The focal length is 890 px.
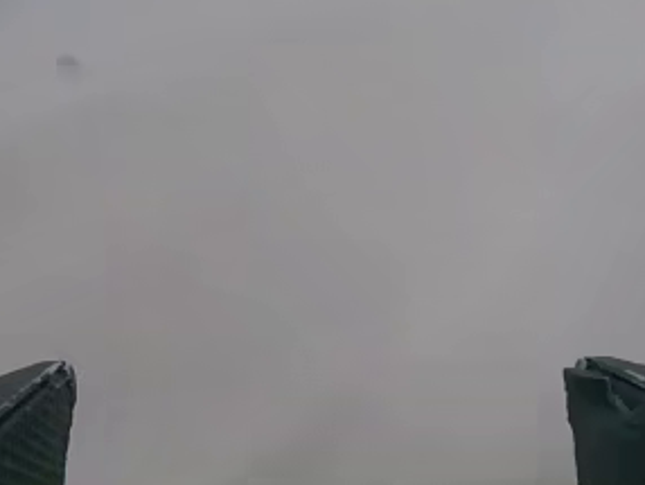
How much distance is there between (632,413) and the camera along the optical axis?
8.6 cm

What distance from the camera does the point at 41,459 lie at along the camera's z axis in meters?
0.09

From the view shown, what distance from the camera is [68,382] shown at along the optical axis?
3.78 inches

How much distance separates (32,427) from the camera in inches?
3.23
